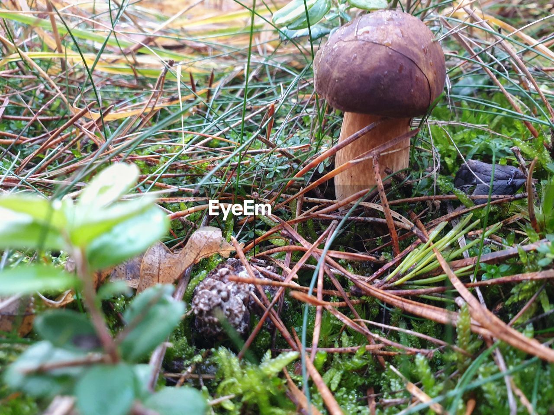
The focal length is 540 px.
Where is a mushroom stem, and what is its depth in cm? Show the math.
Pixel: (365, 144)
Edges: (336, 194), (397, 118)
Size in the image = sqrt((397 - 336)^2 + (194 - 118)^2) = 97 px
True size: about 4.4 cm
Distance = focal length * true size / size in the image = 540 * 4.4 / 97 = 24.5 cm
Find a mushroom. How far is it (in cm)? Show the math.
Pixel: (378, 88)
Edges: (355, 193), (393, 10)
Size in the image = sqrt((393 - 355)^2 + (193 - 10)^2) = 187 px
True size: about 7.3 cm
Distance = focal length * true size / size in the image = 540 * 7.3 / 187 = 21.1 cm
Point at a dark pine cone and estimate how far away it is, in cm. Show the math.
Pixel: (224, 300)
Edges: (205, 337), (242, 264)
Size in the image = sqrt((242 - 205)^2 + (337 - 264)^2) = 82 px
True size: about 2.8 cm
Distance = focal length * true size / size in the image = 540 * 2.8 / 82 = 18.4 cm
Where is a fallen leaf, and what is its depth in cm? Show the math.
Pixel: (169, 260)
Edges: (111, 280), (223, 239)
Size in the image = sqrt((223 - 111)^2 + (280 - 239)^2) = 119 px
True size: about 4.5 cm
Distance = focal length * true size / size in the image = 540 * 4.5 / 119 = 20.4 cm
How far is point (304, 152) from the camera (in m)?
0.265
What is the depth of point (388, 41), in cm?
20.4
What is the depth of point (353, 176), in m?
0.243
